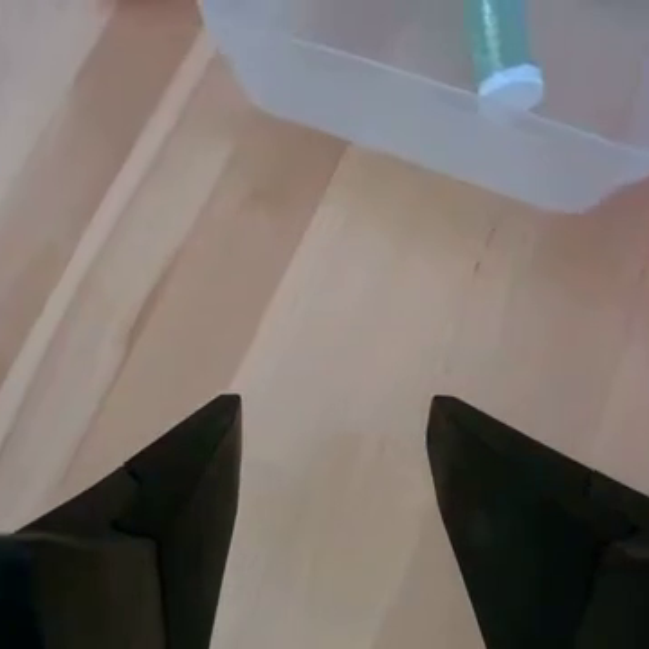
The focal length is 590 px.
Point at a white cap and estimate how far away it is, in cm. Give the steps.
Position in the image: (514, 87)
Edge pixels: (480, 86), (543, 86)
Size in pixels = 543 - 480 = 63 px
Physical size ≈ 2.5 cm
Depth = focal length * physical size / size in pixels = 590 * 2.5 / 63 = 23.4 cm
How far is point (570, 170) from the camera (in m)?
0.213
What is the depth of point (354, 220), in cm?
25.9
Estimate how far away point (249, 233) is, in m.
0.261
